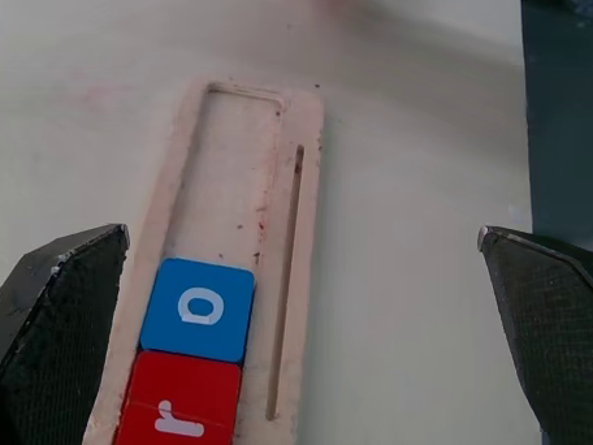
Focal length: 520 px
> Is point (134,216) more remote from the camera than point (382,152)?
No
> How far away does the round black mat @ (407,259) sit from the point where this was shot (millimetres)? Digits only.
No round black mat in view
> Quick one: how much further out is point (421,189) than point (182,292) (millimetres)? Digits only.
53
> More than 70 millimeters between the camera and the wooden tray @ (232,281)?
Yes
